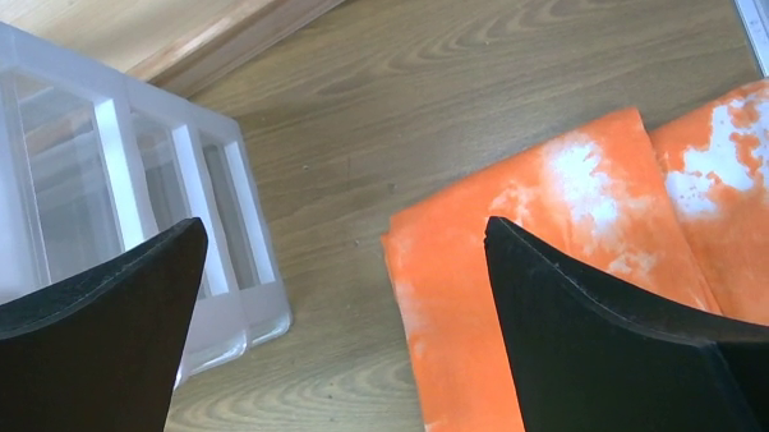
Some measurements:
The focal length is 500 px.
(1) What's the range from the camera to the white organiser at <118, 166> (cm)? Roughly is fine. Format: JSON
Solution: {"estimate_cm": 25}
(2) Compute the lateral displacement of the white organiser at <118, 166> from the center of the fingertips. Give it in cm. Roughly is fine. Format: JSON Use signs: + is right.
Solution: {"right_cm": -12}
